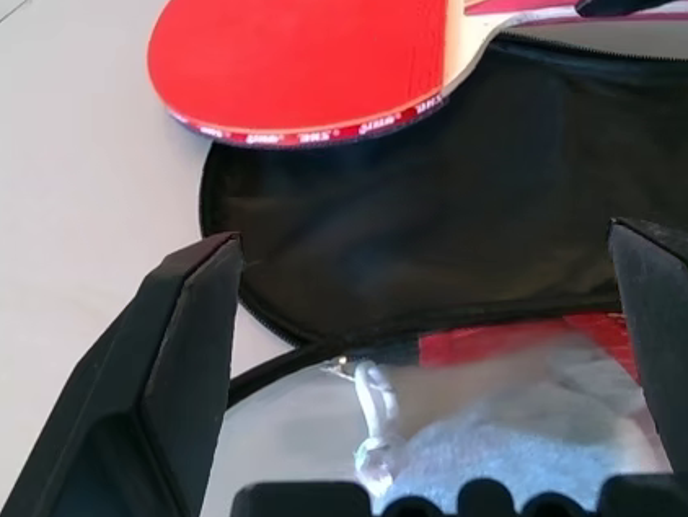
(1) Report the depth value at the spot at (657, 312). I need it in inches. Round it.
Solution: About 4 in from the camera.
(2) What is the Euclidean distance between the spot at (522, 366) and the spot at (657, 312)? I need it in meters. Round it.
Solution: It's about 0.14 m.
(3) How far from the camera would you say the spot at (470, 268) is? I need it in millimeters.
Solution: I'd estimate 263 mm.
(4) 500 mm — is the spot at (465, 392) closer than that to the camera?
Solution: Yes.
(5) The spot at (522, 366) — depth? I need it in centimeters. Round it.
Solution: 23 cm or so.
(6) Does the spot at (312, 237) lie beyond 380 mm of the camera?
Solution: No.
